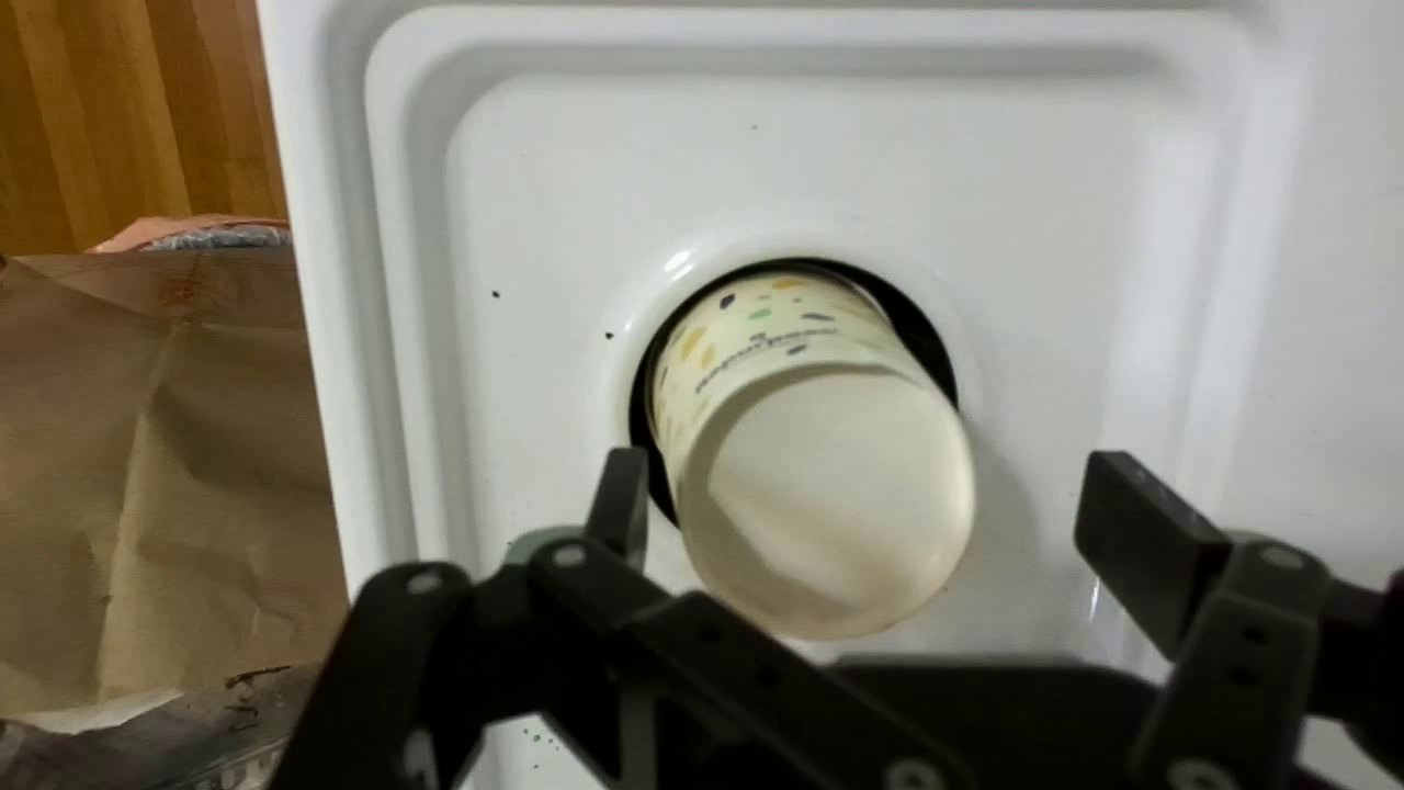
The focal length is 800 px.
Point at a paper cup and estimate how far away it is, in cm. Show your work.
Pixel: (818, 461)
Opposite edges: (670, 495), (958, 413)
Span in the image = √((958 - 670)² + (495 - 413)²) = 299 px
Physical span ≈ 5.9 cm
Depth = focal length × physical span / span in the image = 800 × 5.9 / 299 = 15.8 cm
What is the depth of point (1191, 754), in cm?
7.1
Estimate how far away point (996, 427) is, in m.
0.249
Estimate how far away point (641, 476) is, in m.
0.143
